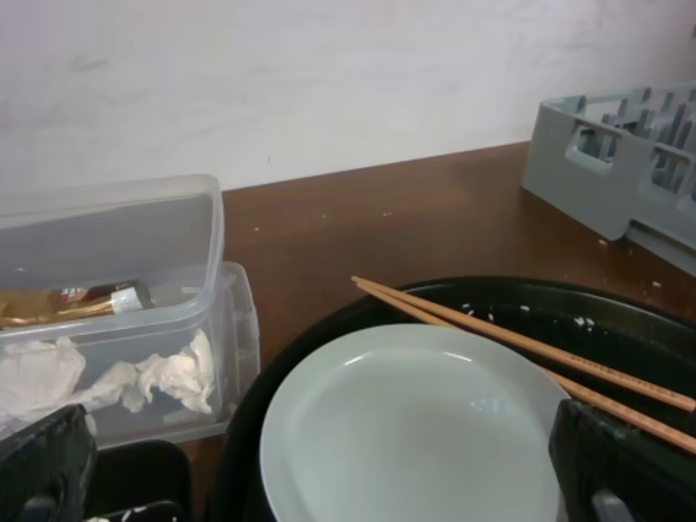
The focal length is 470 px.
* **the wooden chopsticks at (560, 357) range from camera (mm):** 337
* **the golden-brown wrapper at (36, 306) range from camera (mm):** 363
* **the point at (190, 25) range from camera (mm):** 507
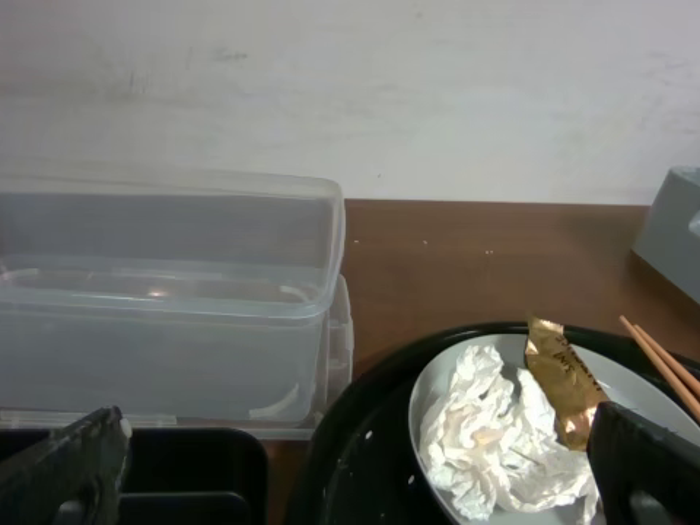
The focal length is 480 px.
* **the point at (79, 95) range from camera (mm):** 531
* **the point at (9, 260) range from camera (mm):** 425
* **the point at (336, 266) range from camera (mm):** 279
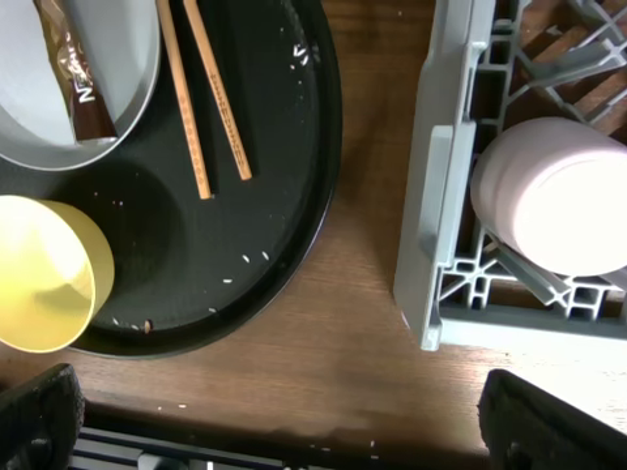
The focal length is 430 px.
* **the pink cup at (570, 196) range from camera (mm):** 185
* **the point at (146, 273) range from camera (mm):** 333
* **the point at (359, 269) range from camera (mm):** 316
